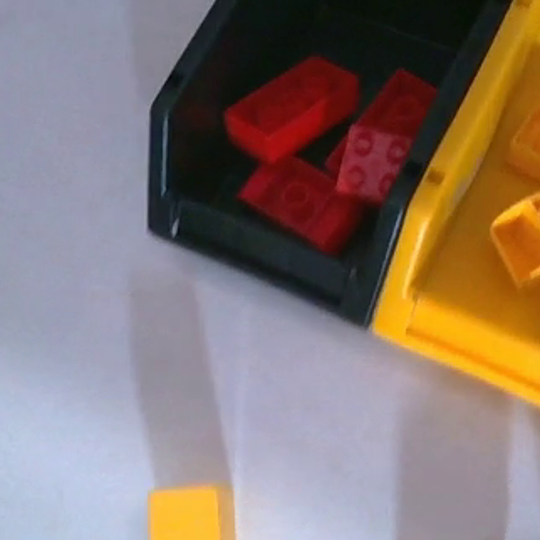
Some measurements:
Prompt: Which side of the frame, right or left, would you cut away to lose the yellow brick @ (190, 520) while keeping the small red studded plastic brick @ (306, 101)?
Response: left

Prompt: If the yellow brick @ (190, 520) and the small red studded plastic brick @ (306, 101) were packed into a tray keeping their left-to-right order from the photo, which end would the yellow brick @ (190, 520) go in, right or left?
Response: left

